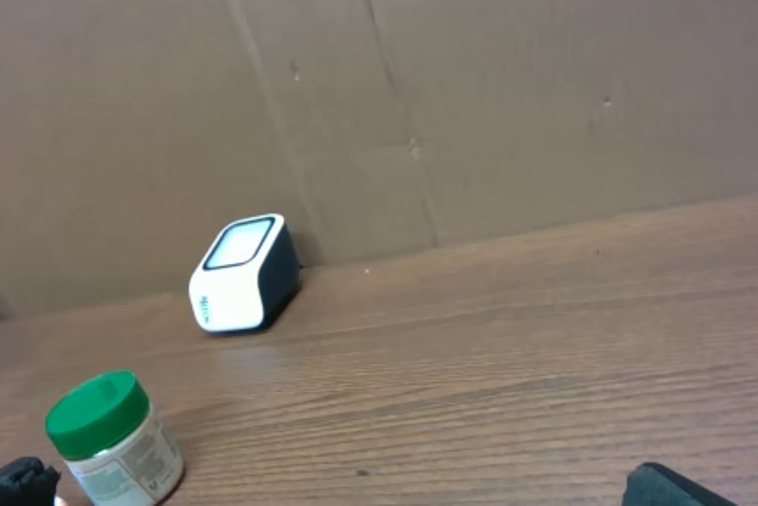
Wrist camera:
**Which vertical edge of the frame is not the closest one to the jar, left or right?**
right

**Sorting the image centre and the jar by x ascending, which comes first, the object or the centre?**
the object

